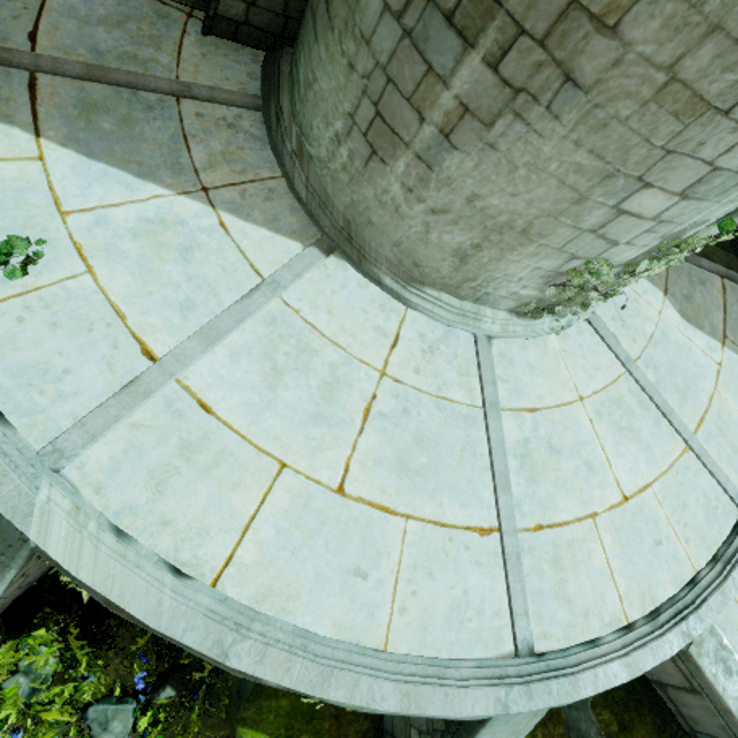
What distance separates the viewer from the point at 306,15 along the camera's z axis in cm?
592

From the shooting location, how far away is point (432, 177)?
16.6ft

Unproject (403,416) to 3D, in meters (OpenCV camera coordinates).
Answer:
(0.42, 0.53, 5.96)

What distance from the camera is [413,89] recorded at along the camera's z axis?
4.55m

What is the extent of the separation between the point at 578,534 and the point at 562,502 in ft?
1.38

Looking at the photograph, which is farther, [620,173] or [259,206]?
[259,206]

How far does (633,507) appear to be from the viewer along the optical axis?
6.87 metres

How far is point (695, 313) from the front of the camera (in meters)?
8.75

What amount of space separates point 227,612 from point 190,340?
8.29ft

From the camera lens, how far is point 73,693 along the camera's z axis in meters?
6.98

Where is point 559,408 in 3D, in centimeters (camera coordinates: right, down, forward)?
(257, 52, 690)

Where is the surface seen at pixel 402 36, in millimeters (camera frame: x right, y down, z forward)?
(299, -2917, 4367)

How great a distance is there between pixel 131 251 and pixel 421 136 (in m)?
3.14

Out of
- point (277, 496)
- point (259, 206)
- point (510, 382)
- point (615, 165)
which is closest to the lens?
point (615, 165)

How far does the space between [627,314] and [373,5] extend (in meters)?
5.92

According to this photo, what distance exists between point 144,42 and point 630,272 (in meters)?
6.57

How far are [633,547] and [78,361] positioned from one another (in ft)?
22.2

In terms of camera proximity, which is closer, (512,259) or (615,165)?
(615,165)

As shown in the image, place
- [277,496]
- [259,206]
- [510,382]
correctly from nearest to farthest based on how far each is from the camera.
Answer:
[277,496], [259,206], [510,382]

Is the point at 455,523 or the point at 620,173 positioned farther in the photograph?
the point at 455,523

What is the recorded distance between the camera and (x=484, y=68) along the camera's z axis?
13.1 feet

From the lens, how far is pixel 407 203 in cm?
548

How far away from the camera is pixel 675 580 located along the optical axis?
676cm
